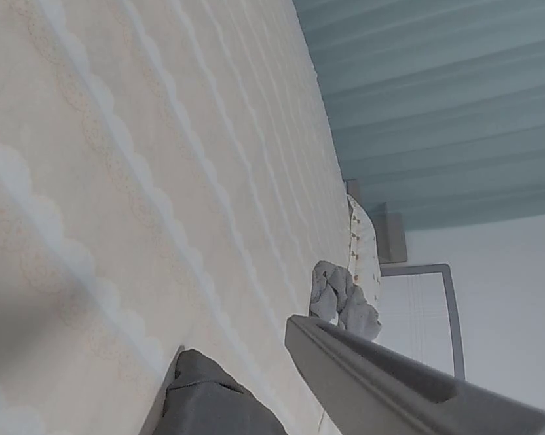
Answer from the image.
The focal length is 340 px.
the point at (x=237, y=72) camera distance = 391 mm
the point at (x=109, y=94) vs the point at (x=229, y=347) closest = the point at (x=109, y=94)
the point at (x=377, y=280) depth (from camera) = 1457 mm
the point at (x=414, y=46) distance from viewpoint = 1370 mm
